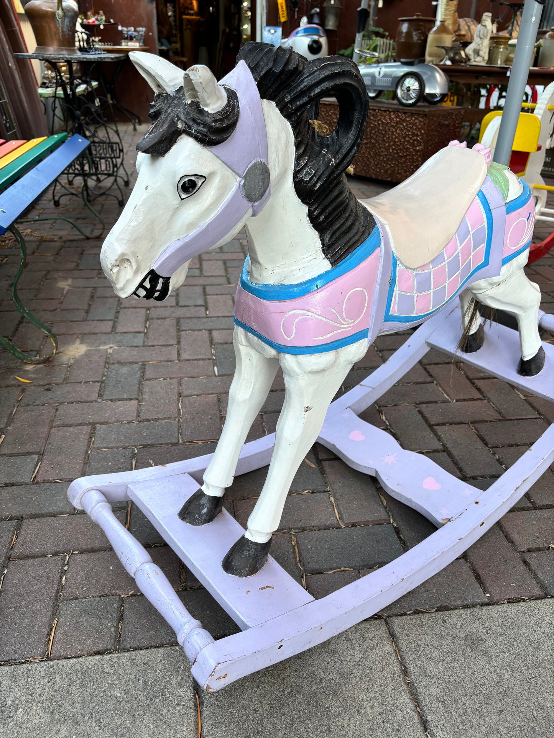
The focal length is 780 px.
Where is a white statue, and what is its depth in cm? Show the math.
Pixel: (480, 41)
Endpoints: (473, 63), (489, 12)
Span in the image = √((489 - 473)² + (63 - 12)²) = 53 px
Real span ≈ 27.1 cm
Depth = focal length · real span / span in the image = 780 · 27.1 / 53 = 398.8 cm
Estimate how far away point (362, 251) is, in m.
1.356
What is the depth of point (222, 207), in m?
1.227
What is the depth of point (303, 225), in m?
1.315
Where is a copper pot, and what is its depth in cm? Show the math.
Pixel: (412, 37)
Endpoints: (400, 60), (422, 15)
Span in the image = √((422 - 400)² + (60 - 15)²) = 50 px
Real span ≈ 24.9 cm
Depth = focal length · real span / span in the image = 780 · 24.9 / 50 = 388.4 cm
